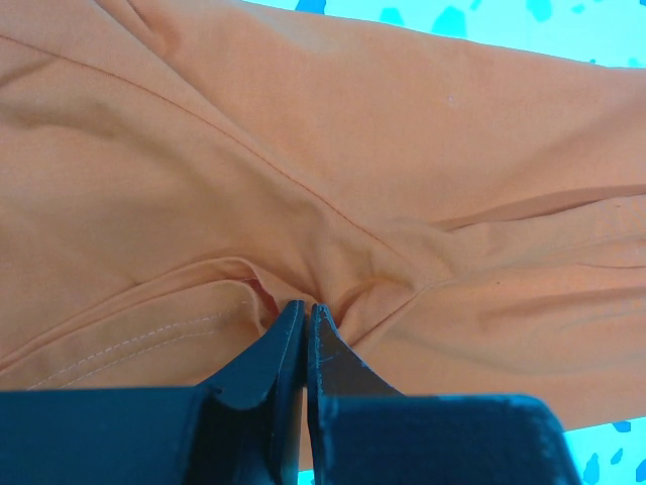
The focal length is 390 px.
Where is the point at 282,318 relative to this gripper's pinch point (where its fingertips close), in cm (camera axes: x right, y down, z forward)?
(-0.7, -0.2, -2.6)

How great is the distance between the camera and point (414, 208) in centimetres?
18.4

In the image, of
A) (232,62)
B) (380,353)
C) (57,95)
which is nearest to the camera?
(57,95)

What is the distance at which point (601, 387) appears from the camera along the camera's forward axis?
8.93 inches

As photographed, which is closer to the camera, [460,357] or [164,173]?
[164,173]

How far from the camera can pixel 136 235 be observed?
0.156 meters

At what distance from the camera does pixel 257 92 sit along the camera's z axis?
16.4 centimetres

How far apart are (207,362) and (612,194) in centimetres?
22.0

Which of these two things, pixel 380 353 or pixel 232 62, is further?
pixel 380 353

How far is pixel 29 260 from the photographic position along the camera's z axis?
144 millimetres

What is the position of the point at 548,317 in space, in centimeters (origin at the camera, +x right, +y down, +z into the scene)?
(11.5, 3.8, 20.5)

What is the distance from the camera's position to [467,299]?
7.73 inches

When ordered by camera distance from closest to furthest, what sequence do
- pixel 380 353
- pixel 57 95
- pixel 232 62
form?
pixel 57 95, pixel 232 62, pixel 380 353

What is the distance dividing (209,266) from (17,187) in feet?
0.237

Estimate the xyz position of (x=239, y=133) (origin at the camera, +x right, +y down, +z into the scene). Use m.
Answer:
(-0.036, -0.044, 0.156)

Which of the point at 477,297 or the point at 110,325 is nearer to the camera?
the point at 110,325

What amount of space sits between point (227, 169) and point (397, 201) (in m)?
0.076

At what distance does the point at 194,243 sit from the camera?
0.165 meters

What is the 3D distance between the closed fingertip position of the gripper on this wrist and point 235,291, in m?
0.037

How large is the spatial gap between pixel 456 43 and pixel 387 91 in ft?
0.141

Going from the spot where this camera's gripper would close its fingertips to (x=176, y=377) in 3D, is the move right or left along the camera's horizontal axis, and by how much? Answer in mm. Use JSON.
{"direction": "left", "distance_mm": 57}

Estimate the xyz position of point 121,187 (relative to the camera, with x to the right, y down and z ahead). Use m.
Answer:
(-0.079, -0.022, 0.148)

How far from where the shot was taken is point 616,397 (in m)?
0.231

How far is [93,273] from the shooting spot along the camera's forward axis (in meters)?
0.154

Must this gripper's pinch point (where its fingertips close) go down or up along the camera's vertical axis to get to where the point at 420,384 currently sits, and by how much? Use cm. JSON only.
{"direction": "down", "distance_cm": 4.5}

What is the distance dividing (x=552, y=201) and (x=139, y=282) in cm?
20.1

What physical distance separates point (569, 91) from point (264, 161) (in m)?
0.159
